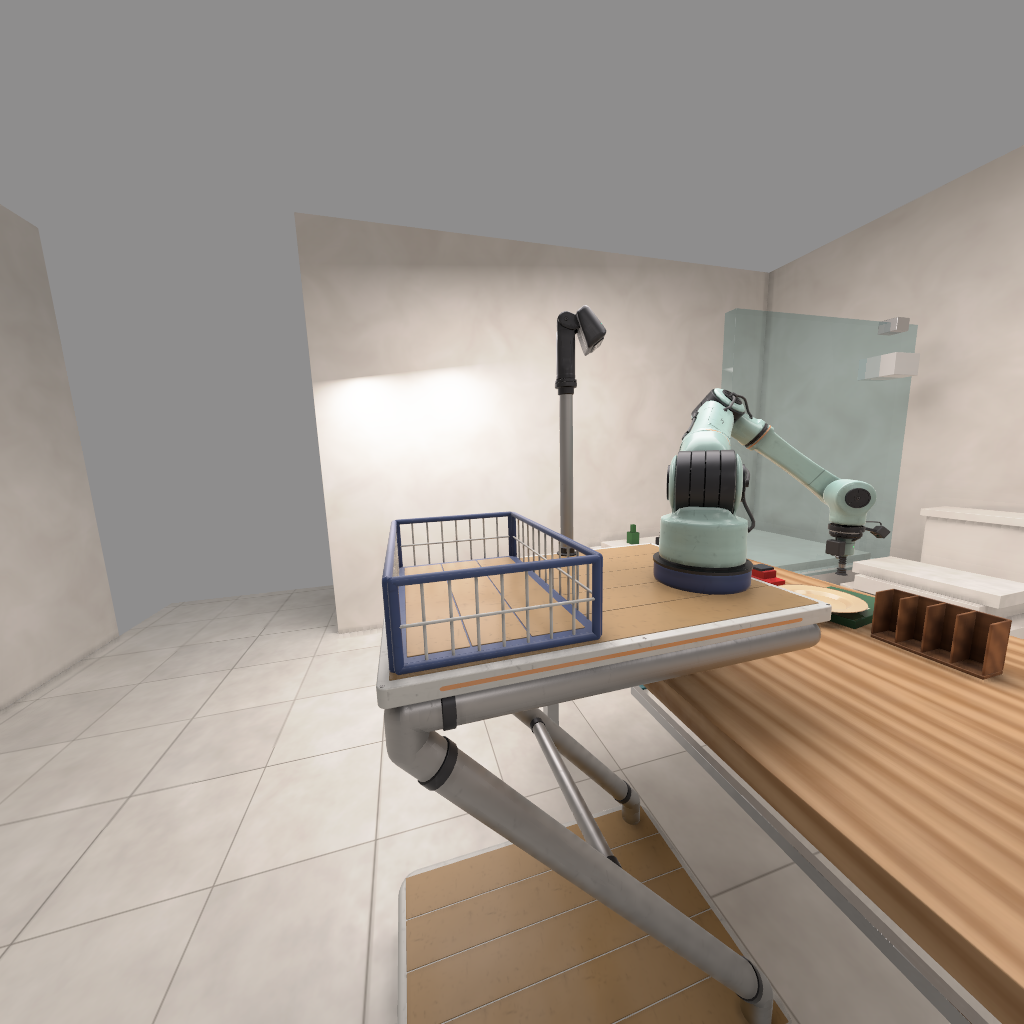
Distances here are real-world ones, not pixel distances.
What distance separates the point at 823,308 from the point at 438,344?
9.537 ft

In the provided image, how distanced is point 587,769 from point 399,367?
2462 millimetres

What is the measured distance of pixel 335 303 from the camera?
7.888ft

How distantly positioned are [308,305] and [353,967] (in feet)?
9.621

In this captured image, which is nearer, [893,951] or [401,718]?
[401,718]

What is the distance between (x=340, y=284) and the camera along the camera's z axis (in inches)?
94.39

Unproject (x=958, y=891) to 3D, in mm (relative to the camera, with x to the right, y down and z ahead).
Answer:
(445, 378, 378)

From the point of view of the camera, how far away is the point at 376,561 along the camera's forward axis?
269.1 cm

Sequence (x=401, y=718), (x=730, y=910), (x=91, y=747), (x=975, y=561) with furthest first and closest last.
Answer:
(x=975, y=561)
(x=91, y=747)
(x=730, y=910)
(x=401, y=718)

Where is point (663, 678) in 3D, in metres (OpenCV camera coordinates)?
(0.212, 0.233, 0.532)

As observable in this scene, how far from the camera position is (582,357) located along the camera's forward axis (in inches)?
114.41

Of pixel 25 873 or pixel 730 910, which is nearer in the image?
pixel 730 910

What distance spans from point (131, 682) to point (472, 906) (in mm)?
2423

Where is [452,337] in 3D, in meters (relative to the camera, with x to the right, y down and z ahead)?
(-0.412, -1.208, 2.626)

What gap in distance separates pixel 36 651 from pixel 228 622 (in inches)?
36.84

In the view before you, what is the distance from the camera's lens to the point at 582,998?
0.760 meters

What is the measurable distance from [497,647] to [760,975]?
2.895 ft

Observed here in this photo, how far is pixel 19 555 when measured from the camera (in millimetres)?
2097

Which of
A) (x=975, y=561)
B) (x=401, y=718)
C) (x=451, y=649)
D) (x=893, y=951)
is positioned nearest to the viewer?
(x=401, y=718)

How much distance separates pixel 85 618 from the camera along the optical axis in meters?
2.490

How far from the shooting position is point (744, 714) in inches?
25.07

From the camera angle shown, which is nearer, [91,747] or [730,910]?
[730,910]

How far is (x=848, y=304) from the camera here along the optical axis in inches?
107.04
